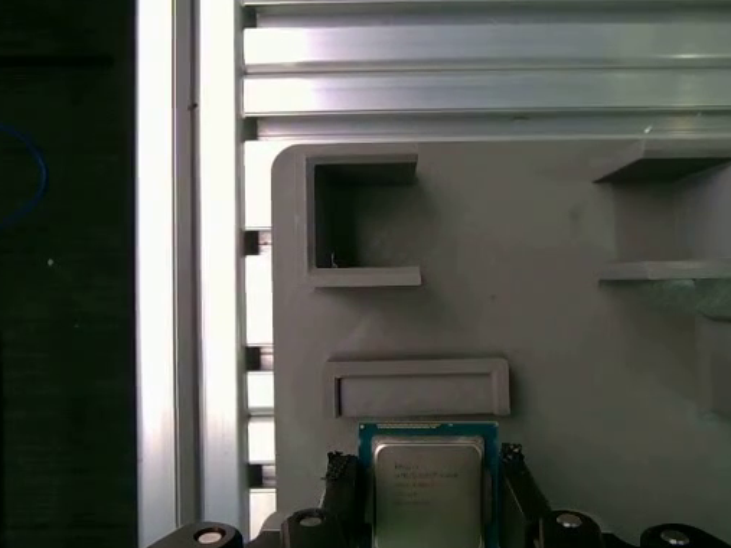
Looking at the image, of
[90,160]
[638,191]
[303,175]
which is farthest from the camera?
[90,160]

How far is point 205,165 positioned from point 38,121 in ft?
3.533

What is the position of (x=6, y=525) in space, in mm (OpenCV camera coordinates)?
(-653, 458, 1081)

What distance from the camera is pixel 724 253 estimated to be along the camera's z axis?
0.520ft

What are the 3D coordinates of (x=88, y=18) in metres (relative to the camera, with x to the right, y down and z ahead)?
(-0.523, -0.484, 1.079)

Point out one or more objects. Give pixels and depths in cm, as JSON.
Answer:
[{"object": "cpu", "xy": [427, 504], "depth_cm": 14.6}]

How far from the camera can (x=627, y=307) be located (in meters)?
0.187

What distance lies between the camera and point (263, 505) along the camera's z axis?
0.199 meters

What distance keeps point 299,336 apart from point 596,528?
0.364 ft

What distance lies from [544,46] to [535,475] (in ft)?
0.484

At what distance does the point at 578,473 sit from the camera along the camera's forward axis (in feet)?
0.616

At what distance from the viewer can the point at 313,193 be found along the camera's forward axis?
0.154m

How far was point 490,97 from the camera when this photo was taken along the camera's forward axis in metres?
0.196

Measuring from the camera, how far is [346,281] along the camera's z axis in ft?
0.503

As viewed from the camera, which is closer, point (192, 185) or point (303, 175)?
point (303, 175)

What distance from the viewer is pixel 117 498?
1.075 meters

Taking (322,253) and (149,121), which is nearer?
(322,253)

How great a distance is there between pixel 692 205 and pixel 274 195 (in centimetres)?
13.6
